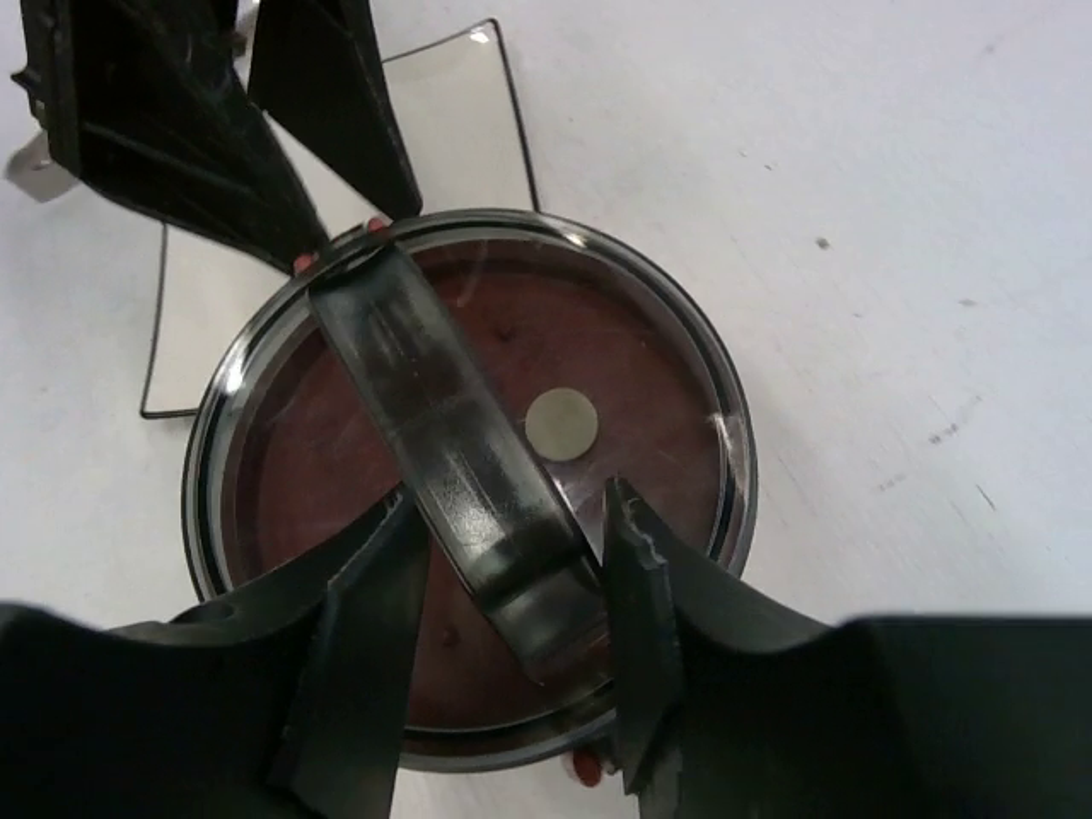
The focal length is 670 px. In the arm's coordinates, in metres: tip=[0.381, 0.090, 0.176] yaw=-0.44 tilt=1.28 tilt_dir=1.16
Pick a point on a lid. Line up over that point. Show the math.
Lid: at (563, 314)
Spot straight below the gripper: (518, 493)
Offset right in the picture: about 0.010 m
Offset up in the picture: about 0.051 m
Picture right, in the arm's axes = (cos(yaw), sin(yaw)) = (cos(-0.44), sin(-0.44)) = (0.905, -0.426)
Picture up, in the arm's axes = (-sin(yaw), cos(yaw)) = (0.426, 0.905)
Move = offset right * picture right + offset up * picture up = 0.010 * (0.905, -0.426) + 0.051 * (0.426, 0.905) = (0.031, 0.042) m
Goal = tip + move = (0.381, 0.090) + (0.031, 0.042) = (0.412, 0.132) m
Length of the move = sqrt(0.031^2 + 0.042^2) = 0.052 m
Lined up before the move (within 0.02 m)? 0.052 >= 0.02, so no
